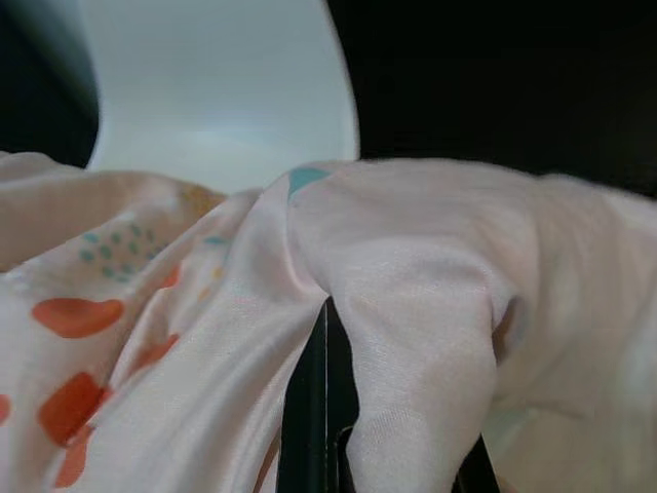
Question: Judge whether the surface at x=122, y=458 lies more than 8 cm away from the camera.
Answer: yes

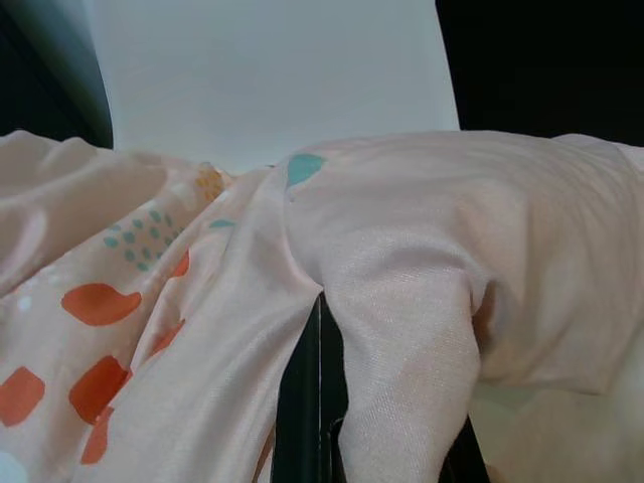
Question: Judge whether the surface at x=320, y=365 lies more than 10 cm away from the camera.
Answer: no

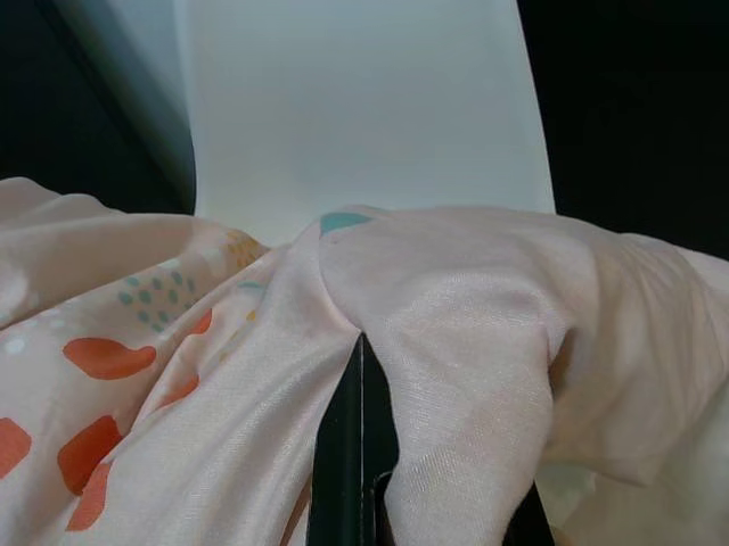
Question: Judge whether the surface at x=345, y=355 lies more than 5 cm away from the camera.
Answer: yes

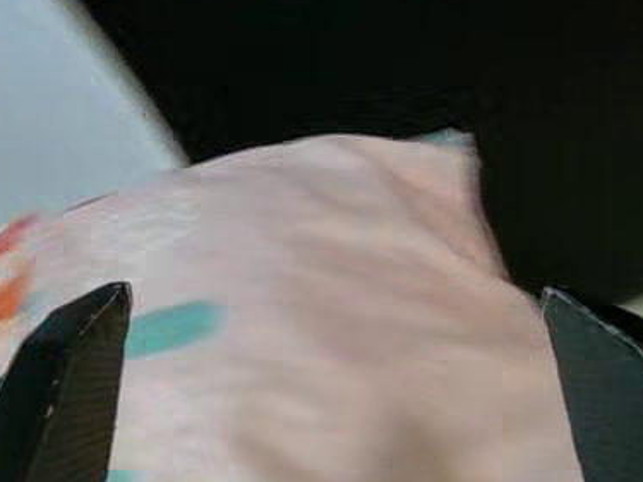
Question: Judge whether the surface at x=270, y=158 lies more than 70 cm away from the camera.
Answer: no

